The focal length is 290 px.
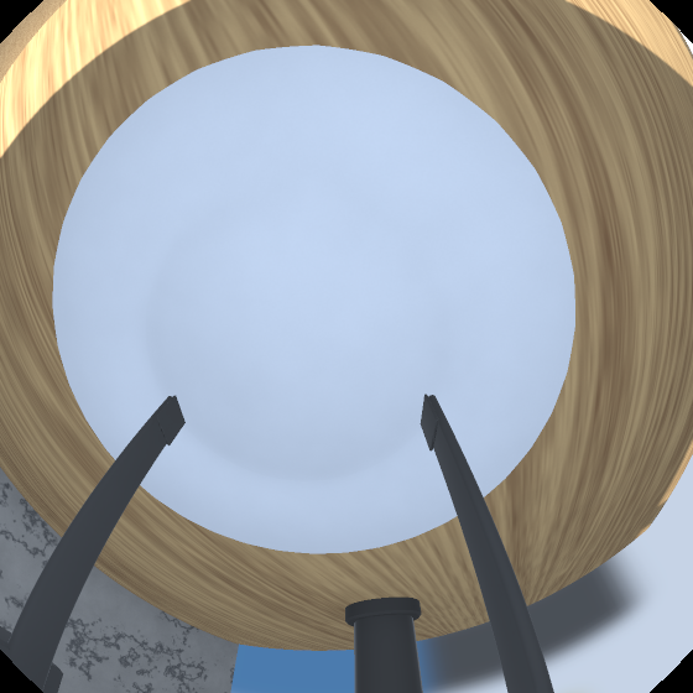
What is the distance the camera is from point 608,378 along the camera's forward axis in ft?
0.406

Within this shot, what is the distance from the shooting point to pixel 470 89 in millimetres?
74

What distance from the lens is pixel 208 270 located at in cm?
9.8

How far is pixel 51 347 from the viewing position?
113 millimetres

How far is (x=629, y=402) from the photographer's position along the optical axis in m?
0.133

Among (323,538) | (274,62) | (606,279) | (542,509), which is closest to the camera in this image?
(274,62)

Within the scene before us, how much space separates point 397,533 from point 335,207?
162mm

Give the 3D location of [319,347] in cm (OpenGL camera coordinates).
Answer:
(-1.0, 0.0, -11.0)

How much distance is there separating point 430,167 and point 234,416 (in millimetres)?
128

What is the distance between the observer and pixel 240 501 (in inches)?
5.38

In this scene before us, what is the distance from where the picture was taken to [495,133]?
0.210 feet

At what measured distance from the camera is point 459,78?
0.072m

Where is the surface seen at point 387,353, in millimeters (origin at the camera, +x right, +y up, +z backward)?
(16, -3, -112)

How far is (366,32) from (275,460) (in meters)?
0.201

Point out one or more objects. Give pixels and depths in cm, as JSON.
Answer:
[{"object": "plate", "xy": [313, 295], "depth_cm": 10.3}]

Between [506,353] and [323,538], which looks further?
[323,538]

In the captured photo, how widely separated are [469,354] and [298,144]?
0.333ft

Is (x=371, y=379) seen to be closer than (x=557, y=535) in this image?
Yes
